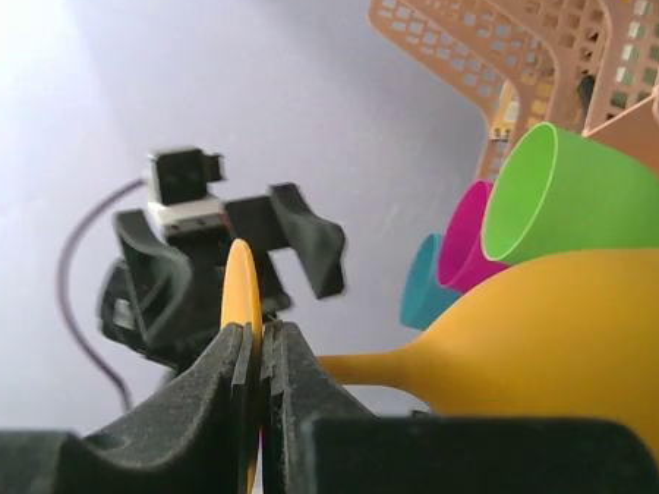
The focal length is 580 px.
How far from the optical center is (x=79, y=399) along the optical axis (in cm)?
86.3

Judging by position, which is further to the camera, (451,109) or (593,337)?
(451,109)

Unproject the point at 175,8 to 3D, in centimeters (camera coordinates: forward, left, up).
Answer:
(86.4, 23.4, 36.0)

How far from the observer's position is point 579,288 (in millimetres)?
174

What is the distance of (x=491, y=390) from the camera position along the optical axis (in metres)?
0.163

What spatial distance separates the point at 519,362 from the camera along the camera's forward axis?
0.163 meters

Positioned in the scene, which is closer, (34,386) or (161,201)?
(161,201)

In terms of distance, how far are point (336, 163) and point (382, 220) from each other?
11.3cm

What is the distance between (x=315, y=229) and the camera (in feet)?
1.242

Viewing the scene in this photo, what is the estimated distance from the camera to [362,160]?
2.914 feet

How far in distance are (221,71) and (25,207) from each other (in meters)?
0.365

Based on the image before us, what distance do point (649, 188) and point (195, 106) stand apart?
691 mm

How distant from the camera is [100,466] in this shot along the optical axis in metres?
0.041

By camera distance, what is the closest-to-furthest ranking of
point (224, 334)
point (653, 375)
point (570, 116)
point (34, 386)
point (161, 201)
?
point (224, 334), point (653, 375), point (161, 201), point (570, 116), point (34, 386)

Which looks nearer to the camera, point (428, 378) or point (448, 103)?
point (428, 378)

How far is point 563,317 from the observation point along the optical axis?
0.167 metres

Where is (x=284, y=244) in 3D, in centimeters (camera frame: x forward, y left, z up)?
(43.1, 3.4, 0.2)

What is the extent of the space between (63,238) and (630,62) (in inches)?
29.95

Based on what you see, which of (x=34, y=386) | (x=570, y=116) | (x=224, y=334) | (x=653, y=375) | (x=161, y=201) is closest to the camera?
(x=224, y=334)

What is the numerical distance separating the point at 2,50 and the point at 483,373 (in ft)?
3.055

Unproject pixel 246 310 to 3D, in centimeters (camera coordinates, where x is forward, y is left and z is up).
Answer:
(14.6, 2.1, -1.6)

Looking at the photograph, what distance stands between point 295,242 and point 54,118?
617 millimetres

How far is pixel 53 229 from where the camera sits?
2.803 feet
